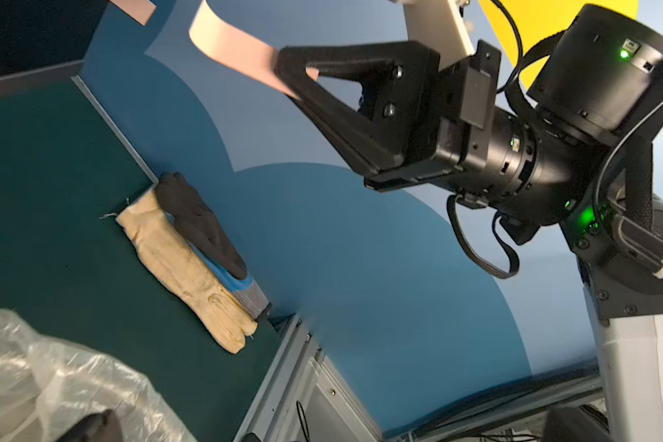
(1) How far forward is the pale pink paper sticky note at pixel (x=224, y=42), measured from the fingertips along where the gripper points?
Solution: 15.8 cm
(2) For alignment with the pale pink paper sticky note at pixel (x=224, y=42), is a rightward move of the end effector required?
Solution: no
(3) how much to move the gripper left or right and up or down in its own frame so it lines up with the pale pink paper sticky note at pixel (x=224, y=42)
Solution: left: 5.5 cm and up: 4.2 cm
